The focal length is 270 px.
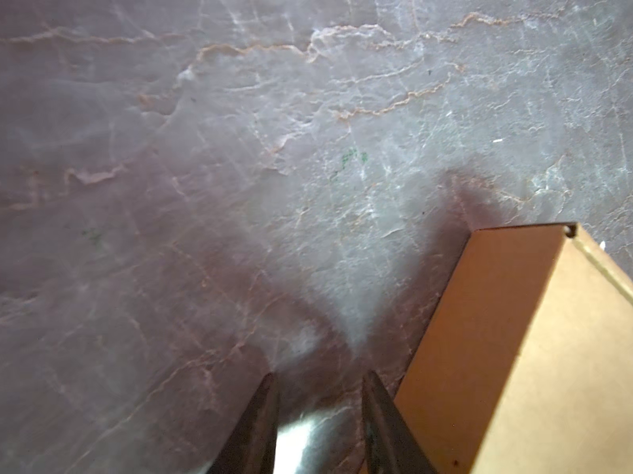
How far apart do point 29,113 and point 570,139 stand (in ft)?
0.801

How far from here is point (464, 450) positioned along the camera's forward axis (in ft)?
0.277

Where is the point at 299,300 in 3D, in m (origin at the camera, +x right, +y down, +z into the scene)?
(-0.007, 0.023, 0.103)

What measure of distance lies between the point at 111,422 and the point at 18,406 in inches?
0.95

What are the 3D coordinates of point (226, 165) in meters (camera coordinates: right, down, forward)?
(-0.032, -0.024, 0.096)

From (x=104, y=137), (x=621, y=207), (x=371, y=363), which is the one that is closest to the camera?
(x=104, y=137)

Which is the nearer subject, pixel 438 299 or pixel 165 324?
pixel 165 324

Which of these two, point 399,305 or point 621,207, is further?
point 621,207

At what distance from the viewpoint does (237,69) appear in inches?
3.87

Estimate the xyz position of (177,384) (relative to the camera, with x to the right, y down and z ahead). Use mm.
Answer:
(-46, 46, 90)

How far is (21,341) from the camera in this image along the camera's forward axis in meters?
0.079

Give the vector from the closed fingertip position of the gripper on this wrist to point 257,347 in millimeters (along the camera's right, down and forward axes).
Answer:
(-22, -12, 4)

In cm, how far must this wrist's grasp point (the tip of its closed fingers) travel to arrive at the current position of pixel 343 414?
2.3

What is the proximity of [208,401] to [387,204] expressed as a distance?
0.320 feet

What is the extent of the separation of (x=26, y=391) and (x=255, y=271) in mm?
72

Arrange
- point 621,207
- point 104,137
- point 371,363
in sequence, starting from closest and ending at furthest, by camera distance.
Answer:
point 104,137
point 371,363
point 621,207

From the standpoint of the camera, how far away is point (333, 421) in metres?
0.106

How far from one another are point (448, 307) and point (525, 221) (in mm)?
69

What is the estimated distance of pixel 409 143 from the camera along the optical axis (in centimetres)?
11.9

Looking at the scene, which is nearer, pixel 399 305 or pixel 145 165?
pixel 145 165

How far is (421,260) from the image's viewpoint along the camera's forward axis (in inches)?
4.72

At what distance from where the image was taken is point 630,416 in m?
0.107

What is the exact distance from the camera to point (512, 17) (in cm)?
14.0

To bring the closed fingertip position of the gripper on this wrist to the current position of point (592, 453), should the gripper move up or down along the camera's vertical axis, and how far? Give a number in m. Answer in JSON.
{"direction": "down", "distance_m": 0.025}

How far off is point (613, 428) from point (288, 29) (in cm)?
19.4

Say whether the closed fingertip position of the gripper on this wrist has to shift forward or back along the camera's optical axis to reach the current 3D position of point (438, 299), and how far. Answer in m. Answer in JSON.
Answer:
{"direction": "forward", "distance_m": 0.028}

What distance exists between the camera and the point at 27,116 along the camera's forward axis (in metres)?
0.080
